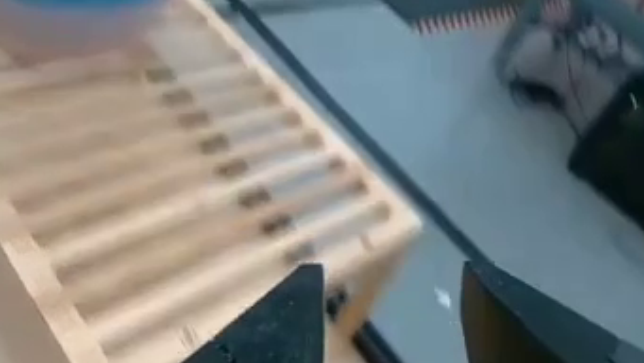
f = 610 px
Depth estimate for the surface at column 610, row 167, please. In meters, please. Answer: Maybe 2.3 m.
What is the direct line distance between the surface at column 590, row 103 and the surface at column 610, row 167 in meters? Answer: Looks like 0.5 m.
If I'm looking through this camera, how far away is the surface at column 590, row 103 in meters? Answer: It's about 2.7 m away.
what's the real distance the surface at column 233, row 19 to the surface at column 187, row 112
In meters, please. Answer: 2.1 m
How far into the scene is the surface at column 187, row 112, counting from the camera in meters? Answer: It's 0.5 m away.
